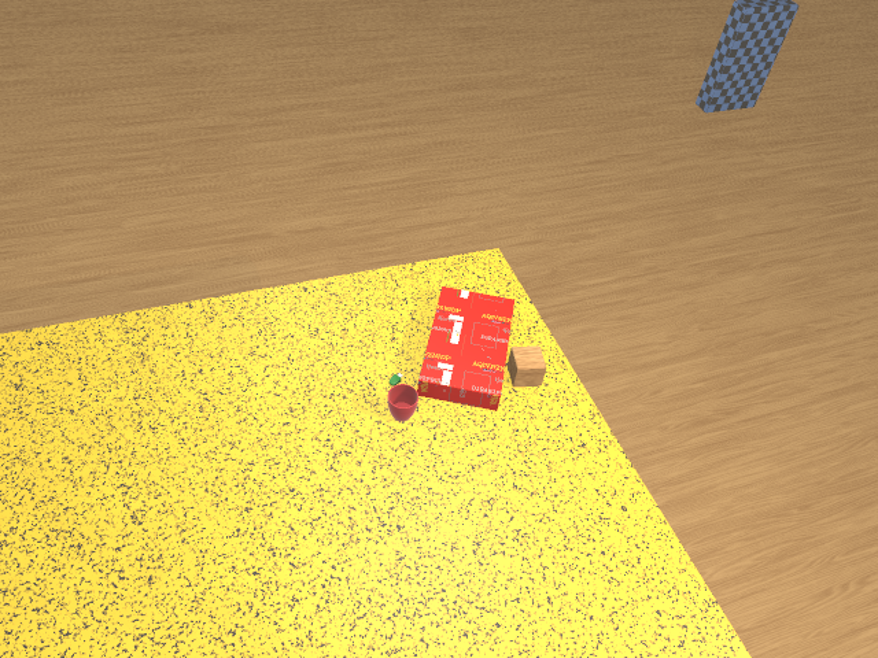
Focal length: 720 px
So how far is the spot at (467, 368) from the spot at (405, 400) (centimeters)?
11.0
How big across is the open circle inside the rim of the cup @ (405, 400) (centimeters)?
4.3
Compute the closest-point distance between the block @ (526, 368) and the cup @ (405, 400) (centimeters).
16.5
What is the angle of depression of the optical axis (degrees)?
46
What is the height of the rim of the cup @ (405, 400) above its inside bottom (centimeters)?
3.6
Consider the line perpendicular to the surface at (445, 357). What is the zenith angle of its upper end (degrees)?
0
